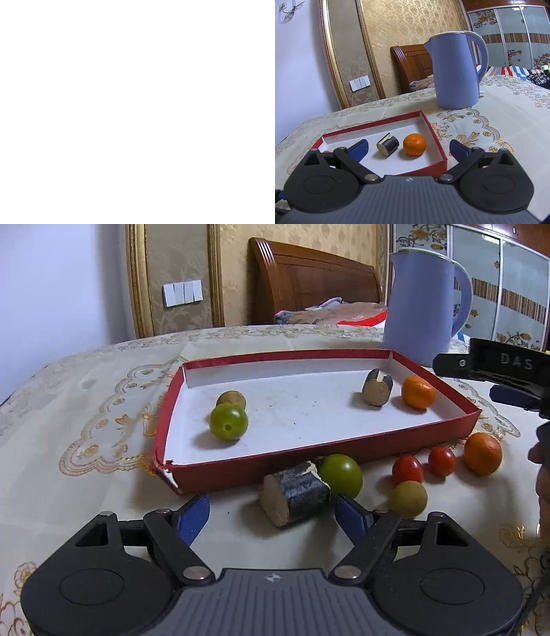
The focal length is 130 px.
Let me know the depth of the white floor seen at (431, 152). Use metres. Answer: Approximately 0.227 m.
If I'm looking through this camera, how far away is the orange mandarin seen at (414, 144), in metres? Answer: It's 0.222 m away.
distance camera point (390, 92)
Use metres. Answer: Somewhere near 1.260 m.
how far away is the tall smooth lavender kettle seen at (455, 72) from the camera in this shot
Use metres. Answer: It's 0.341 m away.
